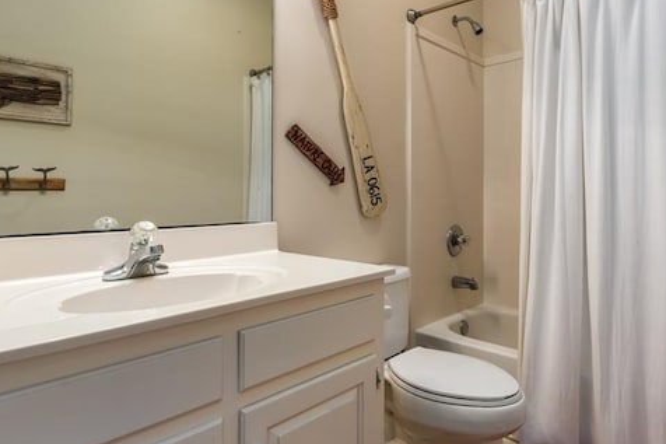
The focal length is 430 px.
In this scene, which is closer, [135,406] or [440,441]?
[135,406]

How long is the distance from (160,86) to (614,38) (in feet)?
5.01

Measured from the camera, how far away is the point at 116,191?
1100 mm

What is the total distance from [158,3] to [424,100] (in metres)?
1.20

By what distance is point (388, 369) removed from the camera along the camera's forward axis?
1.50m

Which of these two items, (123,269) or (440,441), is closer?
(123,269)

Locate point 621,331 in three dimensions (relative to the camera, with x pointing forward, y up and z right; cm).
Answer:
(143, -38, 101)

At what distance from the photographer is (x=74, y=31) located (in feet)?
3.36

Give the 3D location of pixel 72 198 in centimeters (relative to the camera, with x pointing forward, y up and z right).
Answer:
(104, 6, -60)

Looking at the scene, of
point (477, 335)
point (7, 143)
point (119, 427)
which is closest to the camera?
point (119, 427)

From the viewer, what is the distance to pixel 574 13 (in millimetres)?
1485

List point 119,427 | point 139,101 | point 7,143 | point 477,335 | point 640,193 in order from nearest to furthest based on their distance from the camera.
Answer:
point 119,427, point 7,143, point 139,101, point 640,193, point 477,335

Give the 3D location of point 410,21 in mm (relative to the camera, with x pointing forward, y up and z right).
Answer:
(1846, 903, 352)

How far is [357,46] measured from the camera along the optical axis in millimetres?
1640

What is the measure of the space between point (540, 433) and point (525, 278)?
1.90 ft

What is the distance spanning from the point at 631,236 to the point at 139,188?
1.56m

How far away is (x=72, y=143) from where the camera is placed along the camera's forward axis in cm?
104

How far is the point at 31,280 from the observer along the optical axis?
0.96 meters

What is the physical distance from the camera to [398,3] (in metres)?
1.79

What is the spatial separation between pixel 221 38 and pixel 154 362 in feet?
3.21

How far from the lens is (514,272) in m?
2.28

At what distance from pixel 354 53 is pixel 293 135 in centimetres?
48

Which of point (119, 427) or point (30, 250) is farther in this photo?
point (30, 250)
